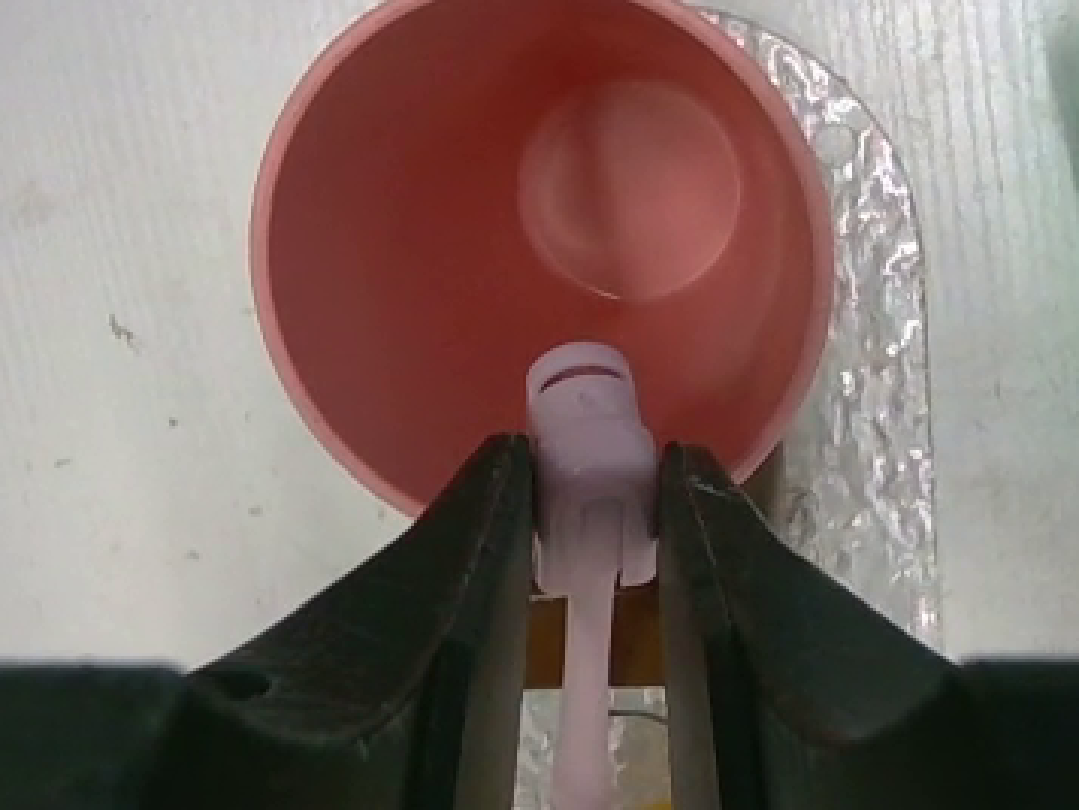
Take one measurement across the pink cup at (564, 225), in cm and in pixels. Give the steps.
Real size ≈ 7.6 cm
Edges: (251, 262), (828, 194)
Size in pixels = √((828 - 251)² + (262 - 194)²) = 581 px
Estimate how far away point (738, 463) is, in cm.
15.9
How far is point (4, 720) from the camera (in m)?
0.033
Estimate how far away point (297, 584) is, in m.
0.294
